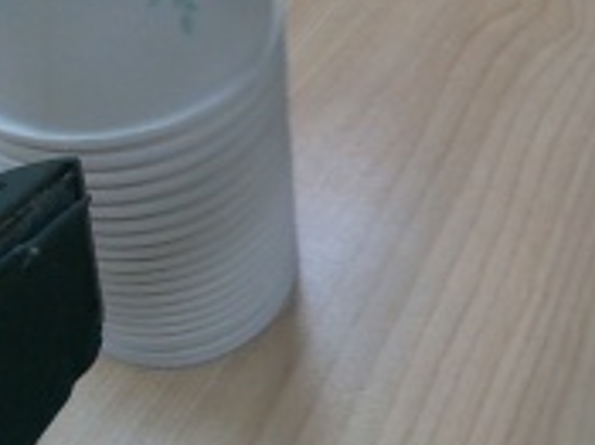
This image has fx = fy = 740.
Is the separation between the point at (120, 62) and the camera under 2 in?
no
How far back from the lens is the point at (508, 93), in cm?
28.2 cm
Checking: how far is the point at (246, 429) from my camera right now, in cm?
21.0 cm
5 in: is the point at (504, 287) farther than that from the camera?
yes
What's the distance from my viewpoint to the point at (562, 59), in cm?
29.3 cm
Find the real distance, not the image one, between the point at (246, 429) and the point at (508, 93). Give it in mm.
162 mm
